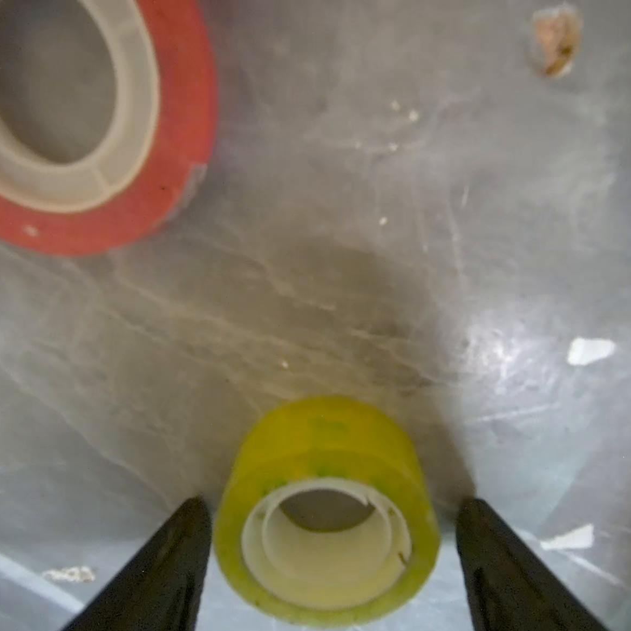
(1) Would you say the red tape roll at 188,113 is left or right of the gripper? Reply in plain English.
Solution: To grasp the red tape roll at 188,113, the jaws have to slide left.
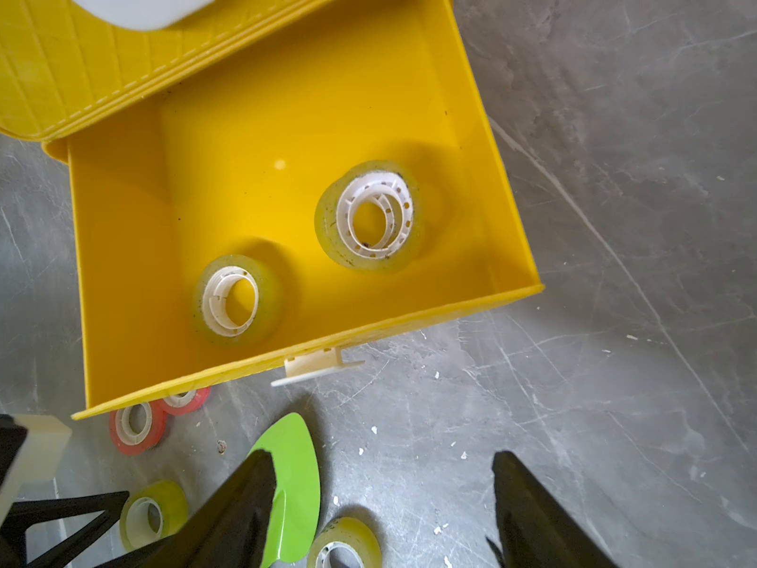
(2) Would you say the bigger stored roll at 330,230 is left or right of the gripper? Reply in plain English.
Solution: To grasp the bigger stored roll at 330,230, the jaws have to slide left.
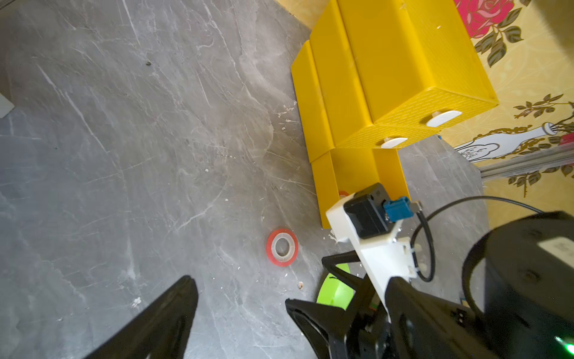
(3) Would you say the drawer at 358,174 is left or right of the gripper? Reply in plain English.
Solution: To grasp the drawer at 358,174, the jaws have to slide right.
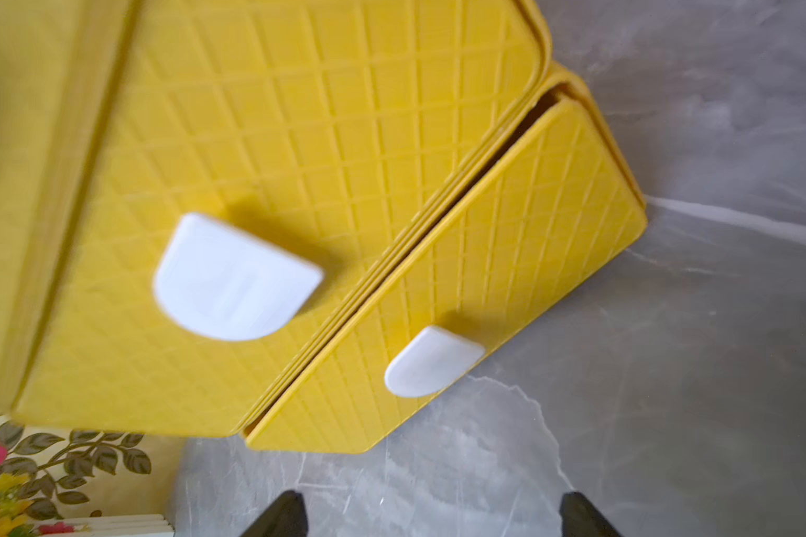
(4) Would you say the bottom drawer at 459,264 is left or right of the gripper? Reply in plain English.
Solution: To grasp the bottom drawer at 459,264, the jaws have to slide right.
